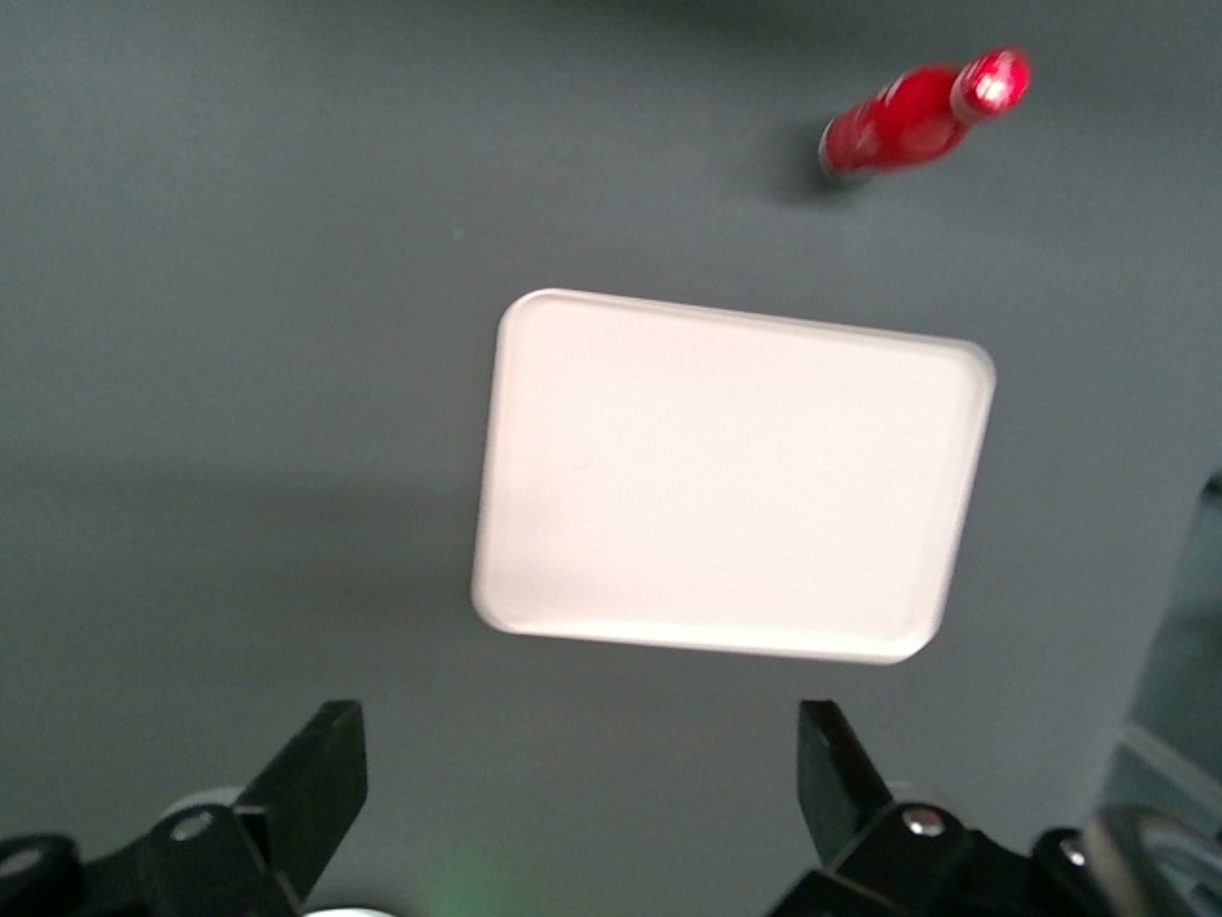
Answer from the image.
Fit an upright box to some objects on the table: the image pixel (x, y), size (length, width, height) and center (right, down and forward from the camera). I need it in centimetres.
red bottle: [930, 109], [4.3, 4.2, 18.6], [16.6, -19.7, 43.6] cm

